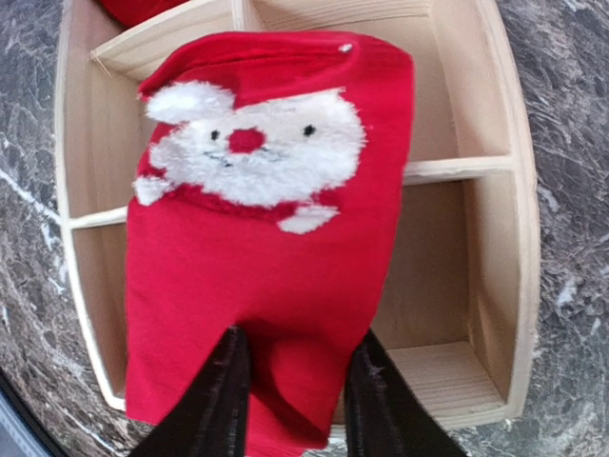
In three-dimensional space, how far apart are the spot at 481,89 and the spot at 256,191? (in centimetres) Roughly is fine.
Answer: 7
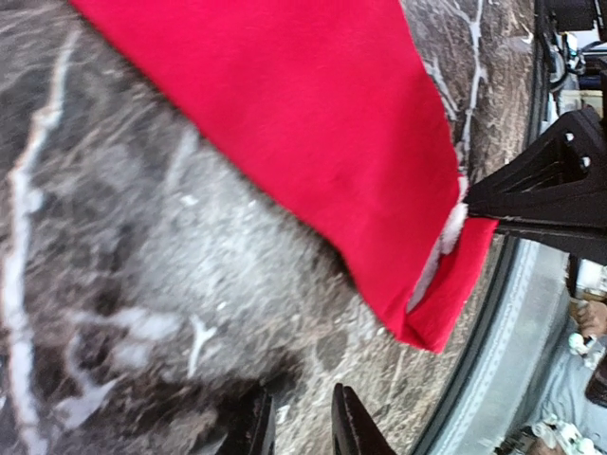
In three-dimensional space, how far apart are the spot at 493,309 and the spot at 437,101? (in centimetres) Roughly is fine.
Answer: 18
